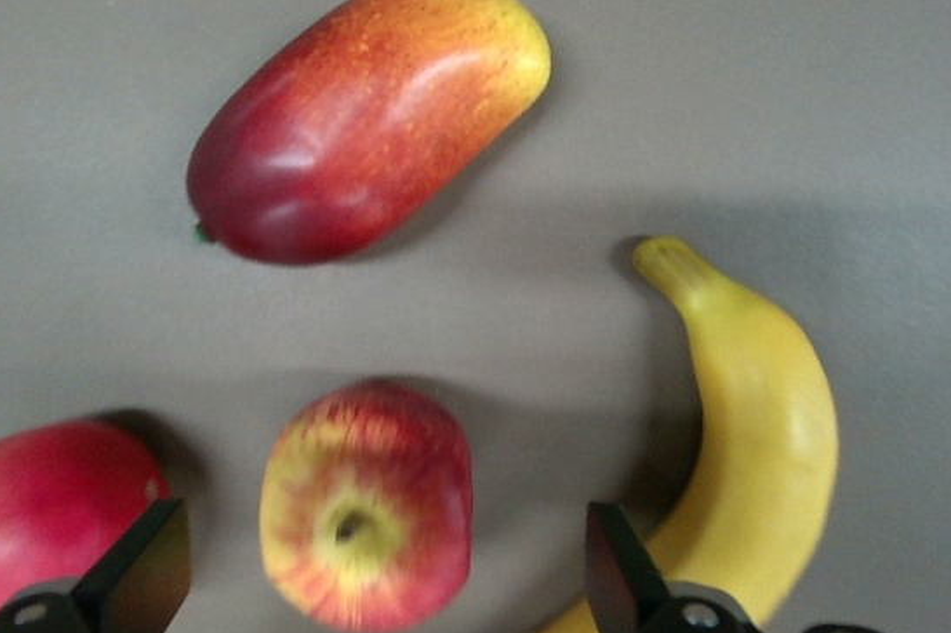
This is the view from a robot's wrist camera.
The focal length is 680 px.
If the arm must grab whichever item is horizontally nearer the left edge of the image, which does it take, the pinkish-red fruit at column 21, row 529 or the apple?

The pinkish-red fruit.

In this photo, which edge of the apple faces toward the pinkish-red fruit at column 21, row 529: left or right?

Left.

